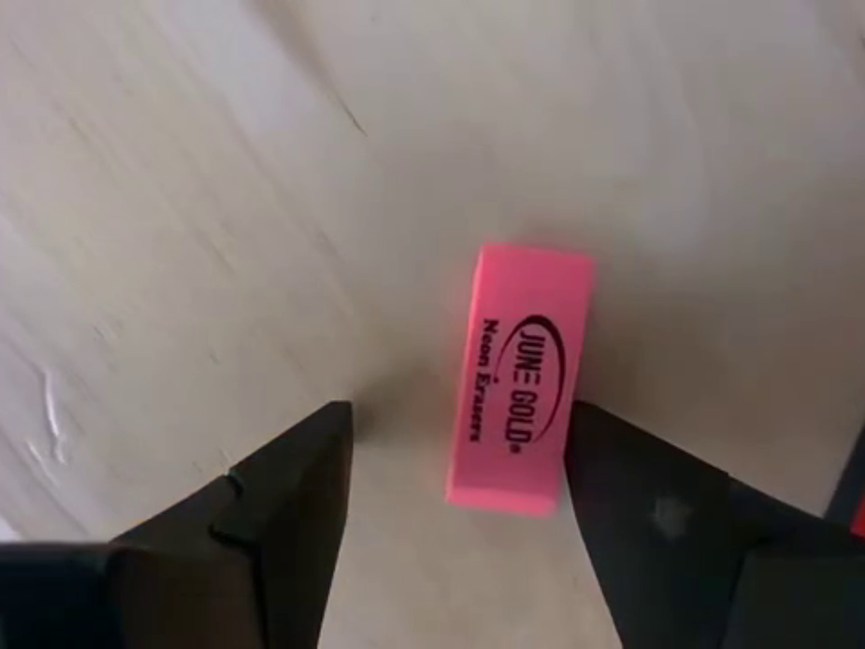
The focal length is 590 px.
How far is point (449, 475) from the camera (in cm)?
10.4
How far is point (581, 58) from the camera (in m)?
0.098
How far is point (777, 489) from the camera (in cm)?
11.2
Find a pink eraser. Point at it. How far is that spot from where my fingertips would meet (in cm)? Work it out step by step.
Where the fingertips would meet: at (468, 431), depth ≈ 11.0 cm
Pink eraser: at (519, 381), depth ≈ 10.0 cm
Ahead = object depth - fingertip depth = 10.0 - 11.0 = -1.0 cm
Right of the fingertips ≈ 0.8 cm
Down from the fingertips ≈ -1.0 cm
Straight-line distance = sqrt(ahead^2 + right^2 + down^2) = sqrt((-1.0)^2 + 0.8^2 + (-1.0)^2) = 1.6 cm
